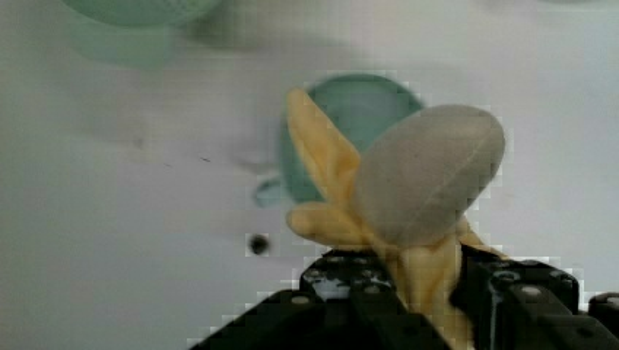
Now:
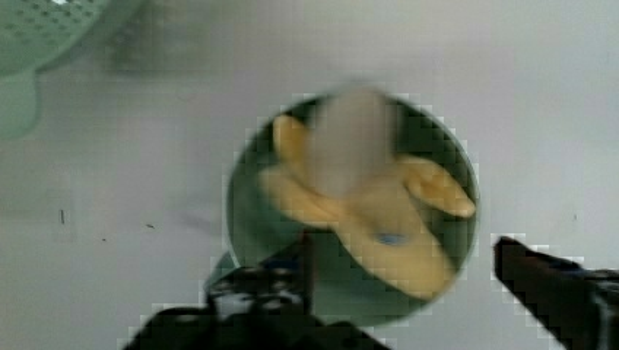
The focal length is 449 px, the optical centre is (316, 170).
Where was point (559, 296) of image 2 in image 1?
on the gripper
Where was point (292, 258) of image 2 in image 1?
on the gripper
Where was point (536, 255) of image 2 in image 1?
on the gripper
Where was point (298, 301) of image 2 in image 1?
on the gripper
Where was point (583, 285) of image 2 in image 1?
on the gripper
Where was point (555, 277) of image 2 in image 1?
on the gripper
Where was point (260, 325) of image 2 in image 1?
on the gripper
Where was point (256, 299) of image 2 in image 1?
on the gripper
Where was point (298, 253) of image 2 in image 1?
on the gripper
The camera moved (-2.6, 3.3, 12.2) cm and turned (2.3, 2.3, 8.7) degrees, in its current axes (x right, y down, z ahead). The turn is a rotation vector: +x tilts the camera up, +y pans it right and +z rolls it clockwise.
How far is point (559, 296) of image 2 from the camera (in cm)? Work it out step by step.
Match in image 1: it moves with the camera, so can't triangulate
Estimated depth ≈ 13.2 cm
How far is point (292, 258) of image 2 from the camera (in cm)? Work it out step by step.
Match in image 1: it moves with the camera, so can't triangulate
Estimated depth ≈ 13.7 cm
